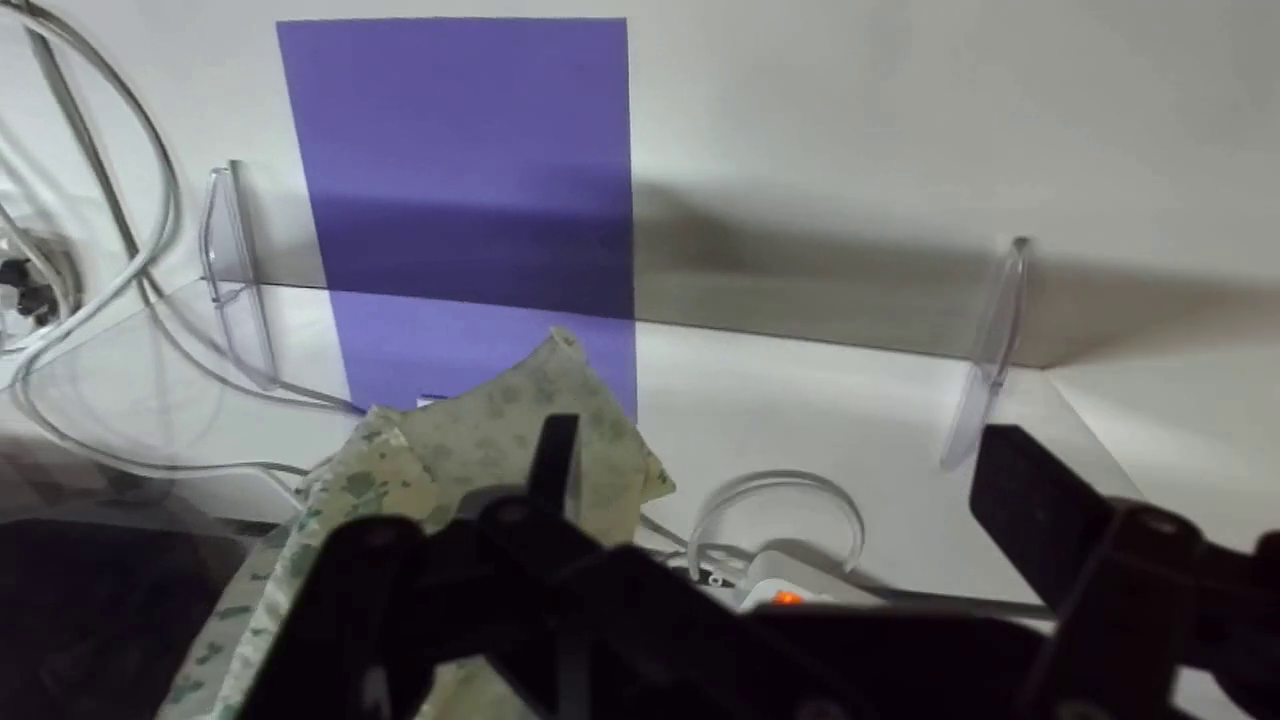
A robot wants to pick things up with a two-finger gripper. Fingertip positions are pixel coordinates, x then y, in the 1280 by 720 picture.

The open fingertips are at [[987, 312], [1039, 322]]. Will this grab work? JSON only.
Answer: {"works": true}

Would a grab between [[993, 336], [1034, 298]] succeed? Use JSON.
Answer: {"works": false, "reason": "finger_hits_object"}

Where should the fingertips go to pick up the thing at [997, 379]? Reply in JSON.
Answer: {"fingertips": [[961, 343], [1042, 363]]}

